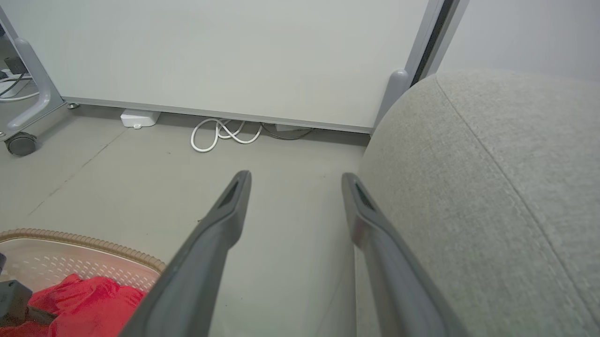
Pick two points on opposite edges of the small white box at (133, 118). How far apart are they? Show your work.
Real size ≈ 9.8 cm
Opposite edges: (121, 117), (156, 120)
Size in the image = √((156 − 121)² + (120 − 117)²) = 35 px
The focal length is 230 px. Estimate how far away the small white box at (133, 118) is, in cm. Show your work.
Depth = focal length × real size / size in the image = 230 × 9.8 / 35 = 64.4 cm
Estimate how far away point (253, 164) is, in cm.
60.3
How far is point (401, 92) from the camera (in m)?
0.545
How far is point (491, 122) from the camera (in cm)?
17.0
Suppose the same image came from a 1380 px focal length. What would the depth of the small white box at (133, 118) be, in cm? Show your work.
Depth = focal length × real size / size in the image = 1380 × 9.8 / 35 = 386.4 cm
